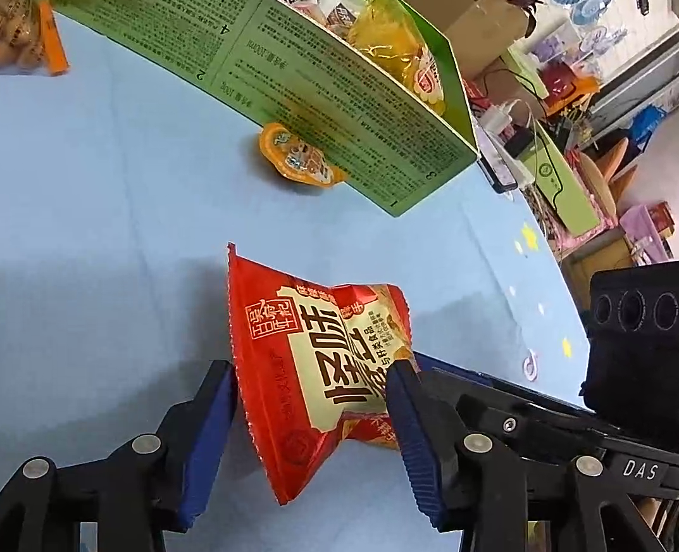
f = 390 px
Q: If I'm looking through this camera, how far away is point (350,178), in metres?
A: approximately 0.241 metres
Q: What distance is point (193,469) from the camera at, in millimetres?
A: approximately 70 millimetres
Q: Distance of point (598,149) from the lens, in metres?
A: approximately 2.475 metres
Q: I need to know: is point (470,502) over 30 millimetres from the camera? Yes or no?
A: yes
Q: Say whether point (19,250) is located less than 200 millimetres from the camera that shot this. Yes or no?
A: yes
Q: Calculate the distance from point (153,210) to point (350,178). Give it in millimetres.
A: approximately 128 millimetres
